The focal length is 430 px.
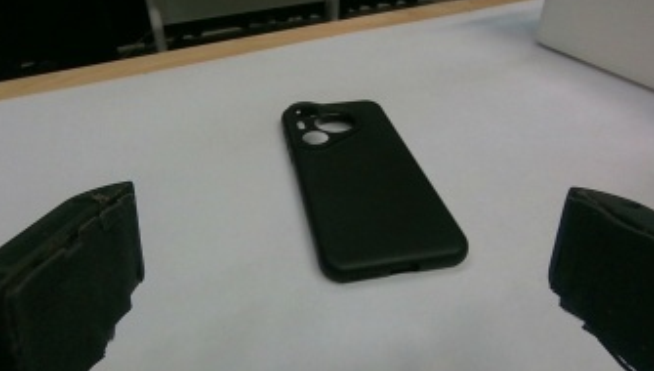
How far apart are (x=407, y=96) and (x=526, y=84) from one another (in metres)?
0.112

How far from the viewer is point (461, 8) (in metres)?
0.601

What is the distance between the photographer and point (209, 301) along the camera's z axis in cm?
19.8

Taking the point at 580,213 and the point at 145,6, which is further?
the point at 145,6

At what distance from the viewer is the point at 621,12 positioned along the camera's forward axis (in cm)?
37.5

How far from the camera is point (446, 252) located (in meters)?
0.214

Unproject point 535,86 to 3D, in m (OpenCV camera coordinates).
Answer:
(0.183, -0.087, 0.381)

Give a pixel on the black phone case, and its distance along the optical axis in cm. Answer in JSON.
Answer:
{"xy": [367, 186], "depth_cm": 25.0}

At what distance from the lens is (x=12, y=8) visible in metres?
1.548

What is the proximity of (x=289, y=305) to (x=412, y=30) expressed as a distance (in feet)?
1.288

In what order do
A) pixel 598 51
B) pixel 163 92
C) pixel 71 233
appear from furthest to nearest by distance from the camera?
pixel 598 51
pixel 163 92
pixel 71 233

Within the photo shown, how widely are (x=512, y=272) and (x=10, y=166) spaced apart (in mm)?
318

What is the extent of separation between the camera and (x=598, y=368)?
0.179 metres

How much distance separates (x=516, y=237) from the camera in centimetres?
23.7

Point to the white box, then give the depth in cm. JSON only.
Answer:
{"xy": [643, 18], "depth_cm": 36.2}

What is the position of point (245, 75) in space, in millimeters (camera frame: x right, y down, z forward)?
(-77, -102, 390)

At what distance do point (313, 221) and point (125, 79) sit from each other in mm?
263

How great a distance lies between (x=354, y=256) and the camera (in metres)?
0.209

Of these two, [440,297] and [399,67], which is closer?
[440,297]
